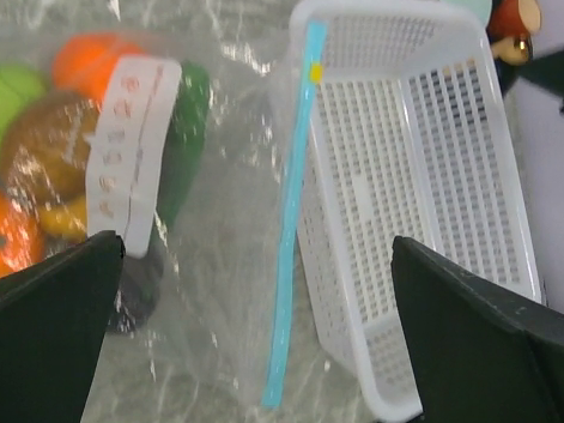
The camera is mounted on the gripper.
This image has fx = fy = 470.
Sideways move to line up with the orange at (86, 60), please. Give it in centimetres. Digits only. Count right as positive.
-11.3
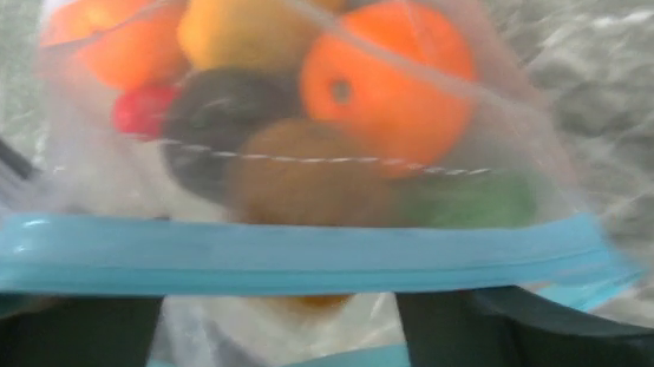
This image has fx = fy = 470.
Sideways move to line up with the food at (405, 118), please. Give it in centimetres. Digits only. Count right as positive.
4.9
